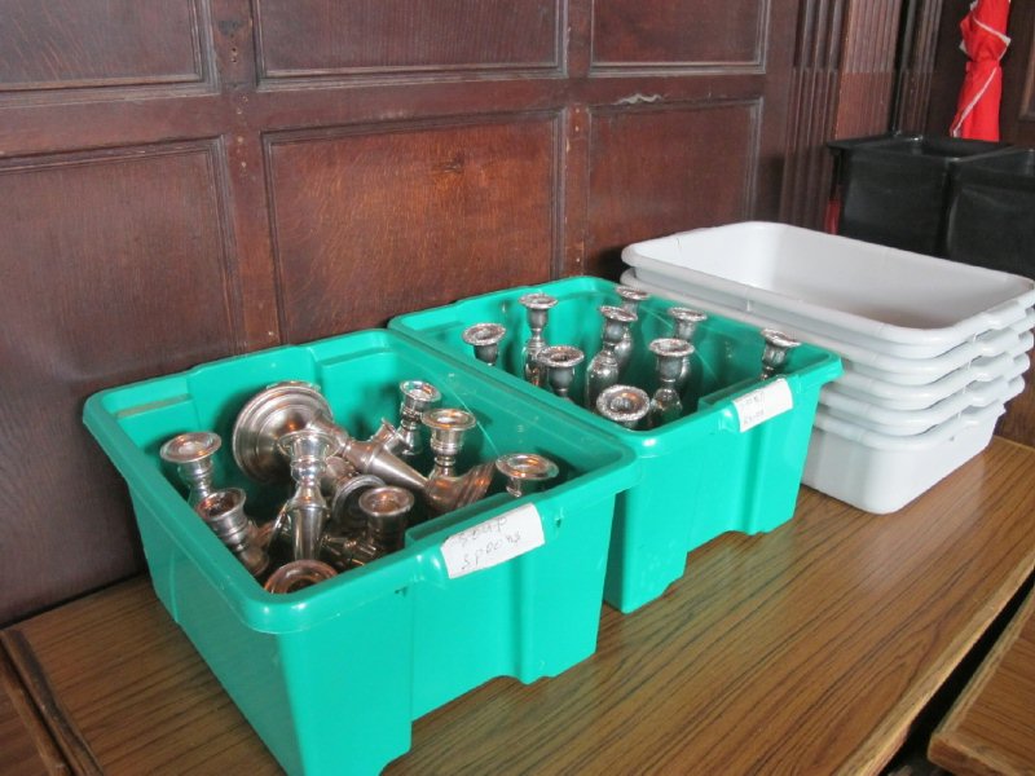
the white plastic tray near (890, 458) distance to camera:
1.39 m
the black plastic crate near (901, 188) z distance from camera:
1.77 m
depth of the silver candlestick near (360, 454):
1.26 m
depth at the spot at pixel (923, 436):
1.39 m
d(the white plastic tray near (890, 458), the black plastic crate near (901, 188)):
0.53 m
the spot at pixel (236, 440)-the spot at pixel (767, 204) closer to camera:
the spot at pixel (236, 440)
